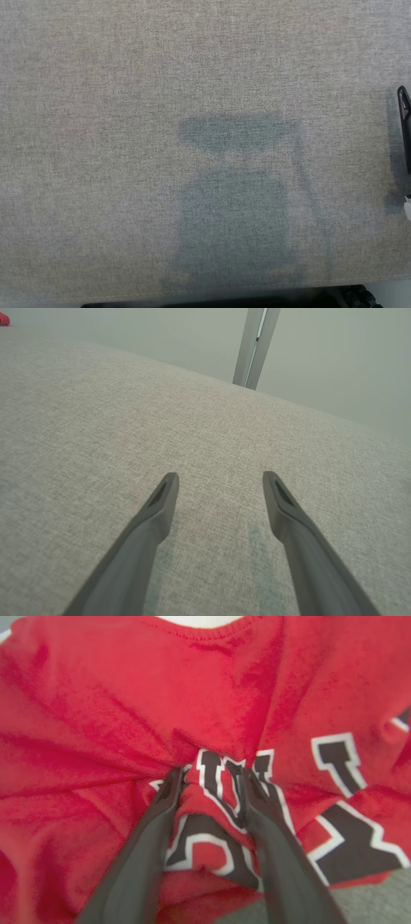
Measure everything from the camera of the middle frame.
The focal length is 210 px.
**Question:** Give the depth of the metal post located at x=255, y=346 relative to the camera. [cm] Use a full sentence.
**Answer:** Along the camera's viewing axis, the metal post located at x=255, y=346 is 55.8 centimetres out.

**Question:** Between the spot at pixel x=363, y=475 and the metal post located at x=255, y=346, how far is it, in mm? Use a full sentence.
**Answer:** distance from the metal post located at x=255, y=346 to the spot at pixel x=363, y=475 is roughly 496 millimetres

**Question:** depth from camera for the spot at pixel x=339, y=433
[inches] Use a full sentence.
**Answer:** Seen from the camera, the spot at pixel x=339, y=433 lies at a depth of 9.4 inches.

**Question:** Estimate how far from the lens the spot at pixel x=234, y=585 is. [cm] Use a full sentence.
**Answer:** The distance from the camera to the spot at pixel x=234, y=585 is 10.1 centimetres.

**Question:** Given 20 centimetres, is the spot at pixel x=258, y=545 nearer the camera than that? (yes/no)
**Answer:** Yes.

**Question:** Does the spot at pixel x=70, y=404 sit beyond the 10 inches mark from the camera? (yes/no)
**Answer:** No.

